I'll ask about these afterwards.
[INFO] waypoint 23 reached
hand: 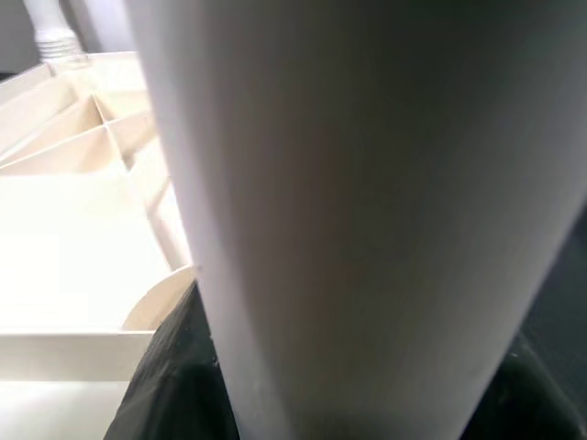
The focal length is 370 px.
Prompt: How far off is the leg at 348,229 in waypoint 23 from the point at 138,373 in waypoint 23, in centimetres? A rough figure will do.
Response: 4 cm

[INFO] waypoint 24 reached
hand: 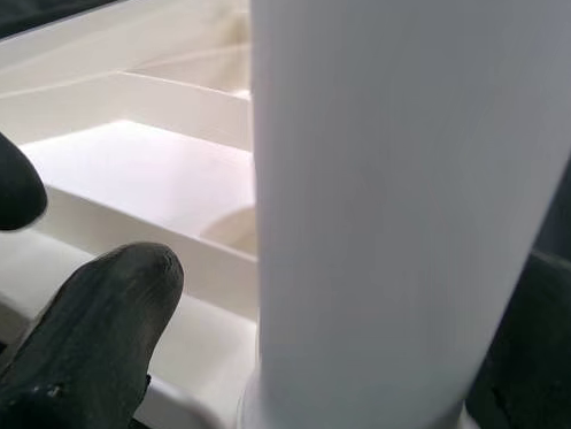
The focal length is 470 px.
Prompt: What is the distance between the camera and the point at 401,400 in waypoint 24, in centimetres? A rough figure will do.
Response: 7 cm

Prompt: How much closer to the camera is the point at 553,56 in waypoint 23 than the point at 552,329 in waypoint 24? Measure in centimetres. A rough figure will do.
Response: 3 cm

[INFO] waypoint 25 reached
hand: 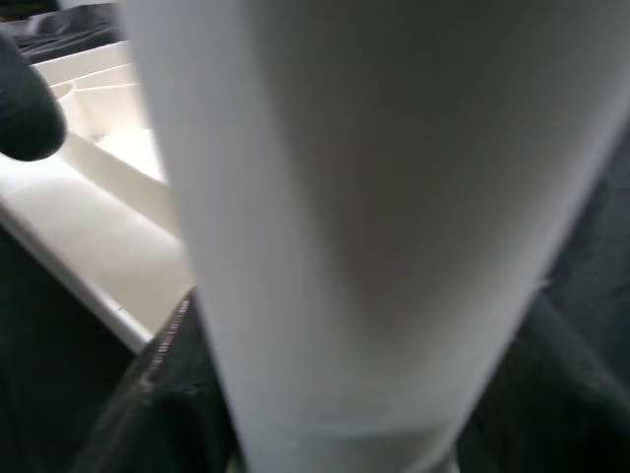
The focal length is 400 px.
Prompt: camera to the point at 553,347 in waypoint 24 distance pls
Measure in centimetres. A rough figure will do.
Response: 7 cm

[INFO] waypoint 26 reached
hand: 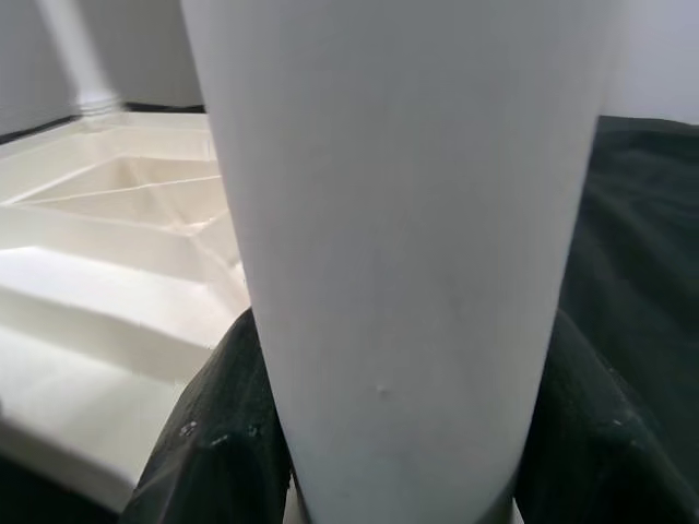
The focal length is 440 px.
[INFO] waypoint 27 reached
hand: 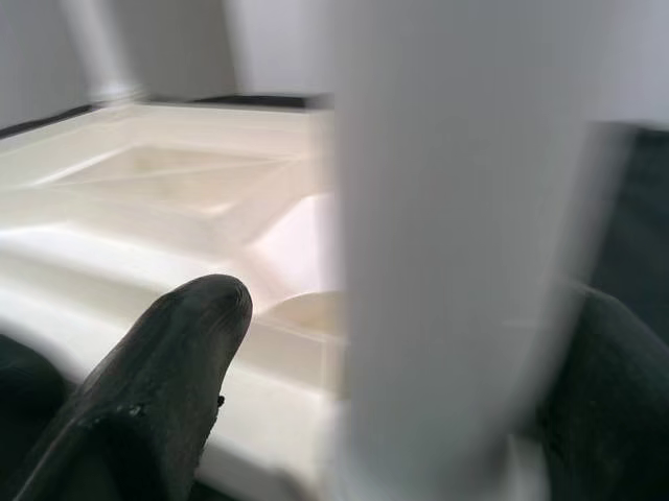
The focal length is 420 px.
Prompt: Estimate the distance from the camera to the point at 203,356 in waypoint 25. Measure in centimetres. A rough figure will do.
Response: 6 cm

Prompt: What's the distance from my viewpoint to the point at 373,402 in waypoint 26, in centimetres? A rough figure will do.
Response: 5 cm

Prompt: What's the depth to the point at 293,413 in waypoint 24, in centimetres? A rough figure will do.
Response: 7 cm

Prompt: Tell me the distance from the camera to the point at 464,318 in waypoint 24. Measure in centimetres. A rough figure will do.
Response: 6 cm

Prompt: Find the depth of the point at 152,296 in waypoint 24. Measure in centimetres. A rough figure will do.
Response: 8 cm

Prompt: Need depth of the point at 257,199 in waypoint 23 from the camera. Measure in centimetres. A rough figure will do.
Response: 5 cm

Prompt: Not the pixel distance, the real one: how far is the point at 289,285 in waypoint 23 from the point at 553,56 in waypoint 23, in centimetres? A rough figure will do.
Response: 4 cm

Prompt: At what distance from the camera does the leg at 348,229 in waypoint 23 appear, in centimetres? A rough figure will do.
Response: 5 cm

